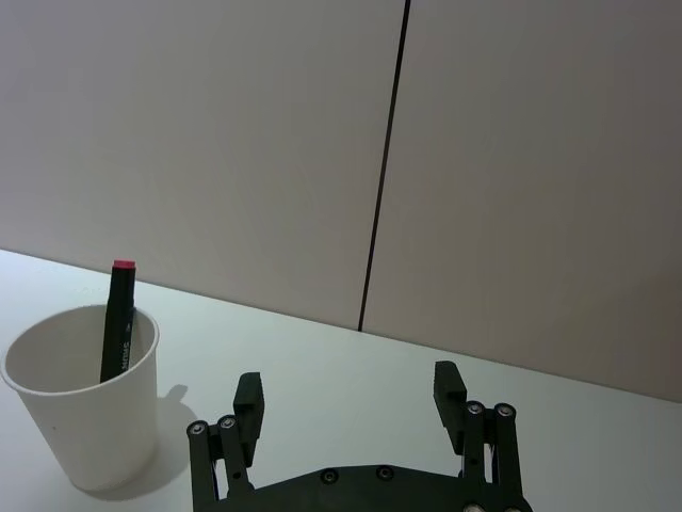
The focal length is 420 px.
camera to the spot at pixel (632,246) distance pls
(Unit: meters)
About 0.37 meters from the camera.
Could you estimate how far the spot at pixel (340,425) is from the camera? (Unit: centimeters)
Depth: 38 centimeters.
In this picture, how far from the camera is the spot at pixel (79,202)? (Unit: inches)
20 inches from the camera.
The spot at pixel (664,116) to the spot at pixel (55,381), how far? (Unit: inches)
About 19 inches.
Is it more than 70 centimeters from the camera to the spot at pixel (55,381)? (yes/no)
no
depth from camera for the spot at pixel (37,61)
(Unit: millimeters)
435 millimeters.
